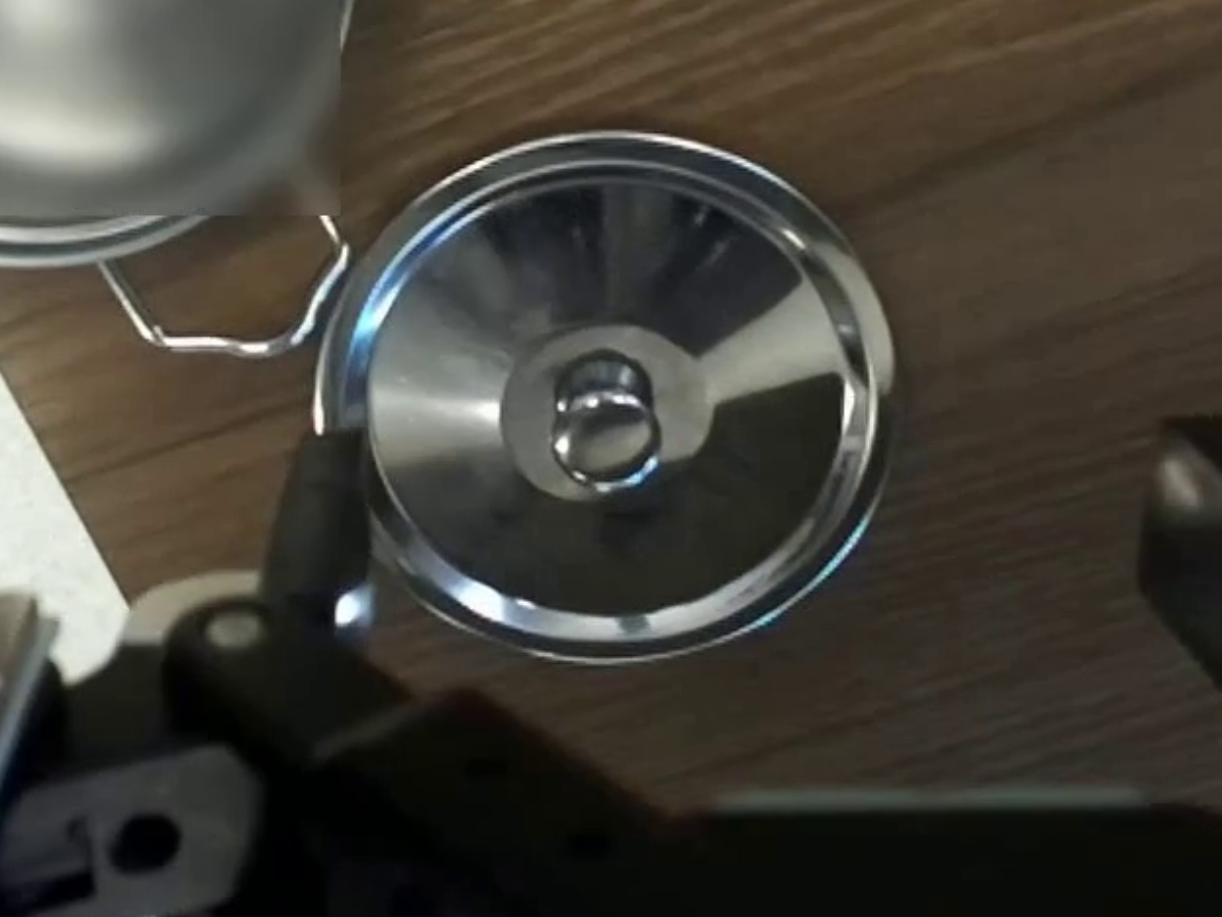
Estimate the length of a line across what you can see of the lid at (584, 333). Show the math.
Real size: about 9.7 cm
Endpoints: (500, 151), (727, 642)
Size in the image = sqrt((727 - 500)^2 + (642 - 151)^2) = 541 px
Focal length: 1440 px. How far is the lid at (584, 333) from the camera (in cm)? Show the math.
Distance = focal length * real size / size in the image = 1440 * 9.7 / 541 = 25.8 cm
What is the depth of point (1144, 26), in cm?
21.8
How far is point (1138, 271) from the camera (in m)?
0.23
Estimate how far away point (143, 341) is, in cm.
24.4
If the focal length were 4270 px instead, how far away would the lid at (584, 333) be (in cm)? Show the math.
Distance = focal length * real size / size in the image = 4270 * 9.7 / 541 = 76.6 cm
